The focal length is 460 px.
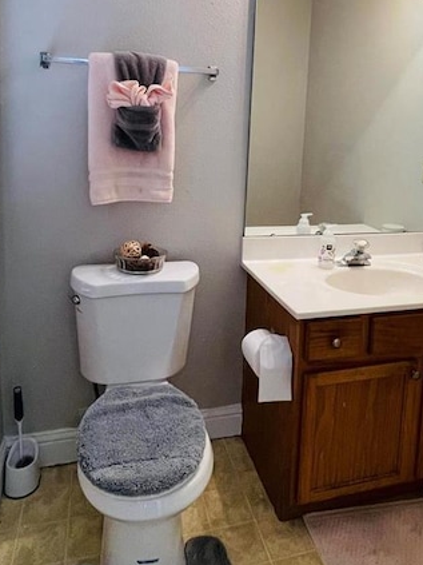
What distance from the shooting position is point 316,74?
170 cm

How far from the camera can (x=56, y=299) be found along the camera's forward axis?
1778 mm

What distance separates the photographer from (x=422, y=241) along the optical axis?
2.03 meters

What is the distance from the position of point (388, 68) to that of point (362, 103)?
0.19 meters

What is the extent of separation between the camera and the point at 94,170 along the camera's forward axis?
1542 millimetres

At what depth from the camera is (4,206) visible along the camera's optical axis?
1.63 metres

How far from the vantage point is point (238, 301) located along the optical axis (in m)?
1.95

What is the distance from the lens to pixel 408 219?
2.01 metres

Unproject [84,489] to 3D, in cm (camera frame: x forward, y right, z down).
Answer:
(133, -31, 49)

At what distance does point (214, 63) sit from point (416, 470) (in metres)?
1.61

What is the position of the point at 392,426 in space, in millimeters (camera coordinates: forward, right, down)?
(1653, 609, 452)

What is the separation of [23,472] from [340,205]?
1.54 m

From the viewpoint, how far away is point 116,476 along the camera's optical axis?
50.3 inches

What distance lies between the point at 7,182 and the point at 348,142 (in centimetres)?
135

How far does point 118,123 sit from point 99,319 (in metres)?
0.66

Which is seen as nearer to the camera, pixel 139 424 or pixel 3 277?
pixel 139 424

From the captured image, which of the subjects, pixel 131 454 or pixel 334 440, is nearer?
pixel 131 454

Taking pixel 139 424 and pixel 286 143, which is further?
pixel 286 143

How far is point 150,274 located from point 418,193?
1242 millimetres

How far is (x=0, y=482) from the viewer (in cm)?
184

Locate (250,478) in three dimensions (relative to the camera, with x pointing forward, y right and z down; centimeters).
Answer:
(193, 15, 69)
